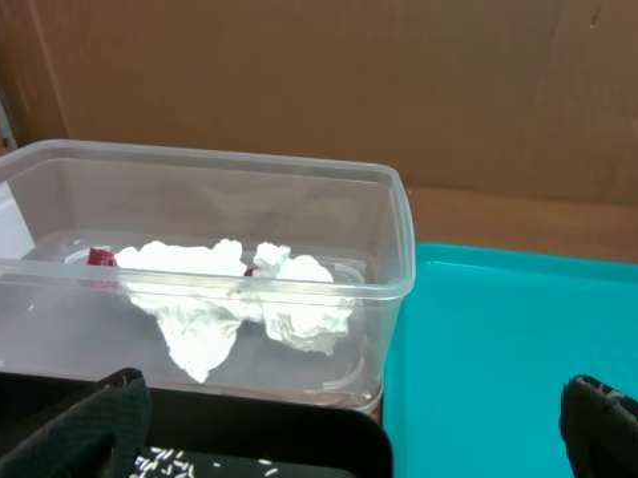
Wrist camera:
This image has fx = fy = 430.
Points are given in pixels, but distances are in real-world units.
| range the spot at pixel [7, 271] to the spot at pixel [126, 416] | 19.7 centimetres |
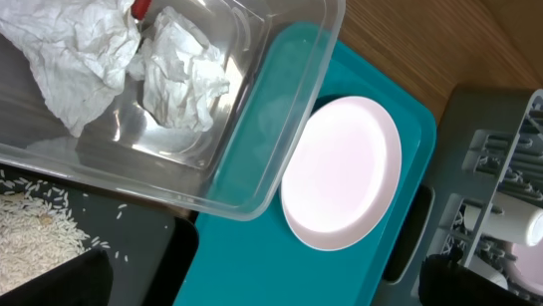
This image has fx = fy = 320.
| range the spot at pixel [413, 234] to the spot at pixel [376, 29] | 28.9 centimetres |
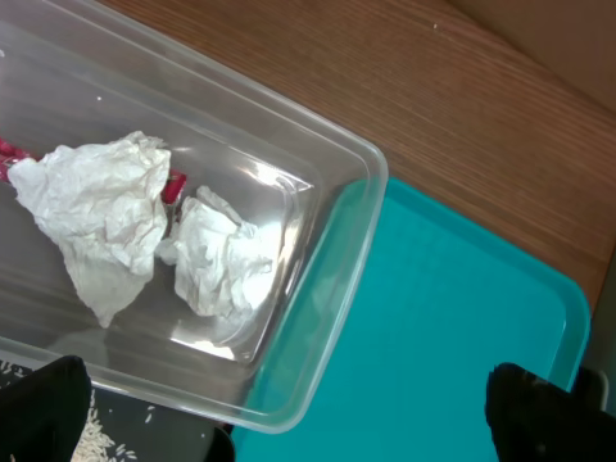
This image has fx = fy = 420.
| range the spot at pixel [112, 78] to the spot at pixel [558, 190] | 44.5 centimetres |
